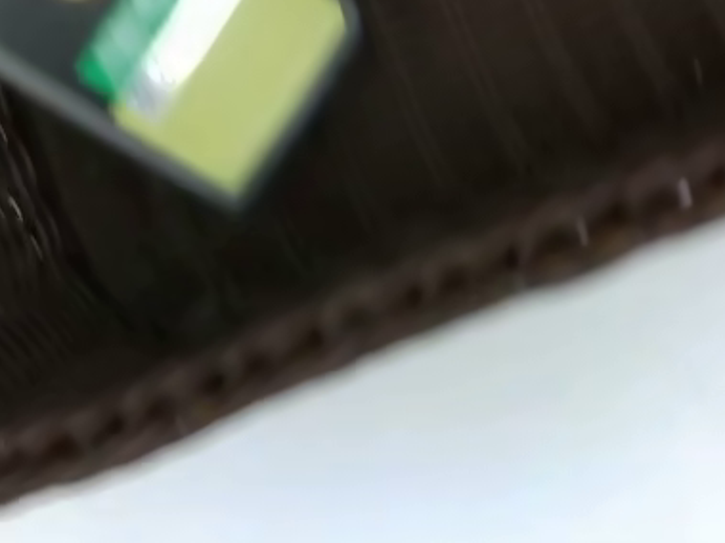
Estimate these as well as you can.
If I'm looking through this camera, how far away is the green bottle @ (140, 33)? Tell me briefly.
=> Estimated at 26.3 centimetres.
the depth at the spot at (182, 67)? Tell me briefly.
=> It's about 26.7 centimetres away.
The spot at (375, 528) is further than the spot at (113, 43) by how much? Tell me briefly.
=> About 5.7 centimetres.
Need depth of the spot at (20, 471) from the camera. Tell me briefly.
=> Looks like 22.5 centimetres.
Can you tell how far the spot at (389, 427) is from the camera? Tell me briefly.
=> 31.7 centimetres from the camera.
How far from the camera would you say the spot at (599, 218) is? Tell me briefly.
=> Estimated at 21.2 centimetres.
Find the real distance, not the image one, between the green bottle @ (140, 33) and the spot at (406, 335). Tell me briefly.
=> They're about 9.8 centimetres apart.
Where along the depth axis is the spot at (406, 335), counting from the camera? Tell me briefly.
=> The depth is 21.6 centimetres.
